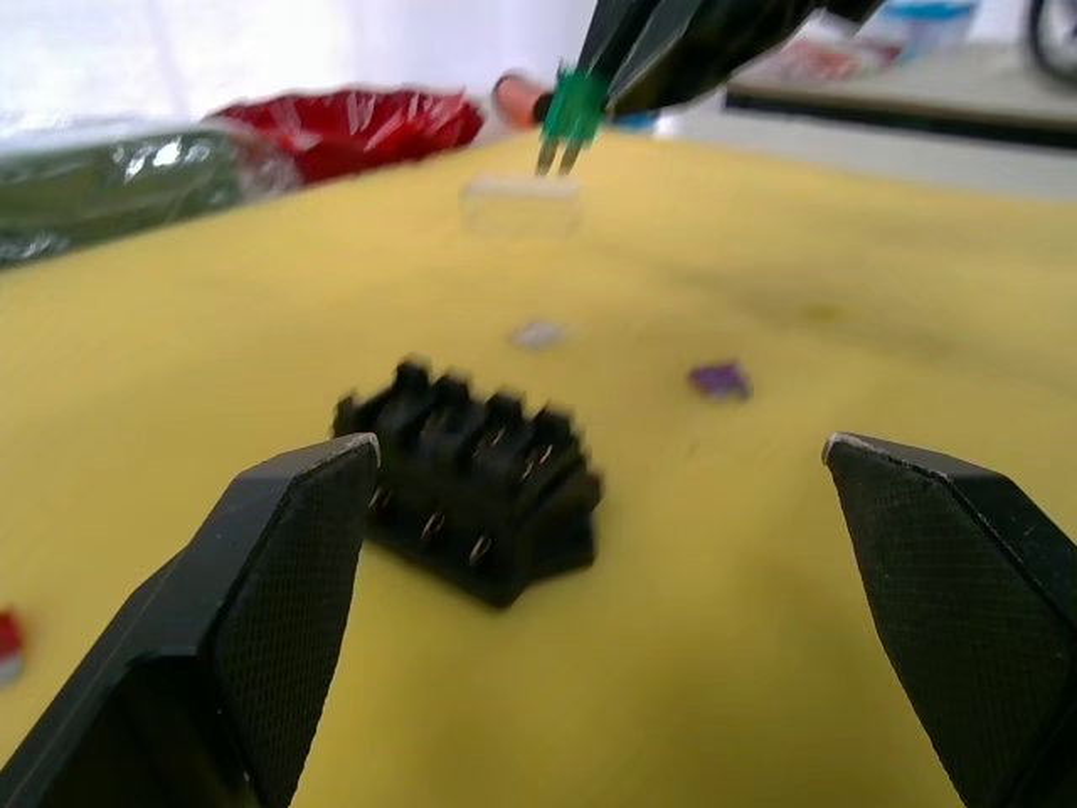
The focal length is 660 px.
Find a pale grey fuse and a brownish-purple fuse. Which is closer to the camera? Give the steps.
Pale grey fuse: at (539, 335), depth ≈ 28.0 cm
Brownish-purple fuse: at (717, 379), depth ≈ 24.5 cm
Comparison: 24.5 < 28.0
Closer to the camera: brownish-purple fuse
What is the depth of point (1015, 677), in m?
0.06
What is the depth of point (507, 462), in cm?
16.4
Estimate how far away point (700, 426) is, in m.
0.22
